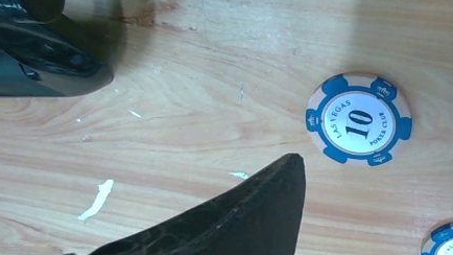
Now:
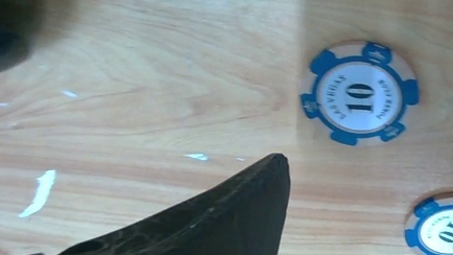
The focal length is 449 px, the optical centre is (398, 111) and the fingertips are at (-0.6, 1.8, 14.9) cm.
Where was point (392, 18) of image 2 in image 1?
[425, 65]
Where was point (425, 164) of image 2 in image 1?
[444, 194]
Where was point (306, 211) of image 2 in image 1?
[332, 230]
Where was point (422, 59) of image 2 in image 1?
[447, 101]
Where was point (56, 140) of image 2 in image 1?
[119, 153]
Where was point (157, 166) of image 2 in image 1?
[203, 181]
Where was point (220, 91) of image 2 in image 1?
[266, 119]
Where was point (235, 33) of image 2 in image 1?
[284, 70]
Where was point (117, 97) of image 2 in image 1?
[175, 119]
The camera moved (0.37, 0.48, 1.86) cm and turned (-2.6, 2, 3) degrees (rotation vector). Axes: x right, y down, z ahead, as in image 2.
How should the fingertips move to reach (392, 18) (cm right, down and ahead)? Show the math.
Match in image 1: (425, 65)
Lens distortion: small
Without the rotation = (425, 65) rotated by (2.6, -2, -3) degrees = (406, 43)
Shift in y = 43 - 18 = 25 px
Pixels from centre = 43 - 111 = -68 px
Depth = (focal length * move down - pixels from centre * move ahead) / shift = (449 * 0.48 - (-68) * 1.86) / 25 = (215.52 - (-126.48)) / 25 = 342 / 25 = 13.7 cm
Right of the camera = (x - centre x) * depth / focal length = (392 - 398) * 13.7 / 449 = -0.2 cm
Down from the camera = (y - centre y) * depth / focal length = (18 - 111) * 13.7 / 449 = -2.8 cm
Offset = (right, down, depth) - fingertips = (-0.2, -2.8, 13.7) - (-0.6, 1.8, 14.9) = (0.4, -4.6, -1.2) cm
Would closing now pinch that exact spot? no
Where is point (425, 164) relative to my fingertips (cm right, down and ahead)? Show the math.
Match in image 1: (444, 194)
Lens distortion: small
Without the rotation = (444, 194) rotated by (2.6, -2, -3) degrees = (432, 171)
Shift in x = 432 - 425 = 7 px, too small to triangulate
Depth by eye: about 17.0 cm
Right of the camera = (x - centre x) * depth / focal length = (425 - 398) * 17.0 / 449 = 1.0 cm
Down from the camera = (y - centre y) * depth / focal length = (164 - 111) * 17.0 / 449 = 2.0 cm
Offset = (right, down, depth) - fingertips = (1.0, 2.0, 17.0) - (-0.6, 1.8, 14.9) = (1.6, 0.2, 2.1) cm
Would closing now pinch that exact spot? maybe
